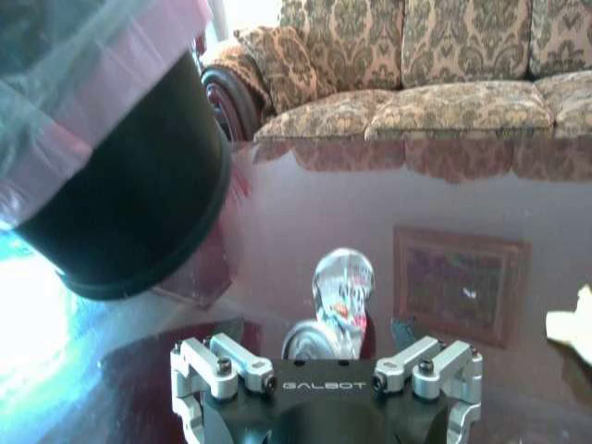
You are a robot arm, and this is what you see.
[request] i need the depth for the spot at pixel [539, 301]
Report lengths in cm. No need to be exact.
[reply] 27 cm
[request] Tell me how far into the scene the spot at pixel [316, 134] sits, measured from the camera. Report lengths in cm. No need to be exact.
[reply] 121 cm
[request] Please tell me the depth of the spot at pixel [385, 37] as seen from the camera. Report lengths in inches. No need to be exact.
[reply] 60 in
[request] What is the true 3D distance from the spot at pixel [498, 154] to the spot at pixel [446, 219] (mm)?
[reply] 242 mm
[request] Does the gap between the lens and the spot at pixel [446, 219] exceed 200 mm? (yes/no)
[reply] yes
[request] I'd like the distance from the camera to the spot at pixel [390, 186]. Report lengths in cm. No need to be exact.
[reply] 52 cm
